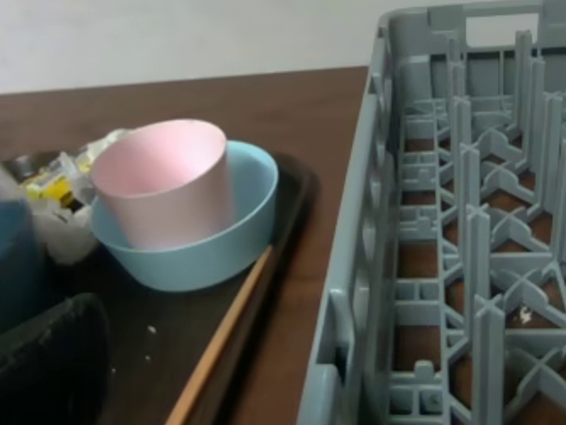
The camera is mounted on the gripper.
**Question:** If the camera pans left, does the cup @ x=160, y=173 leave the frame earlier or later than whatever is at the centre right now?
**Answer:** Later

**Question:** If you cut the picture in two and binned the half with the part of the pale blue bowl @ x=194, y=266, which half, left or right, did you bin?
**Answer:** Left

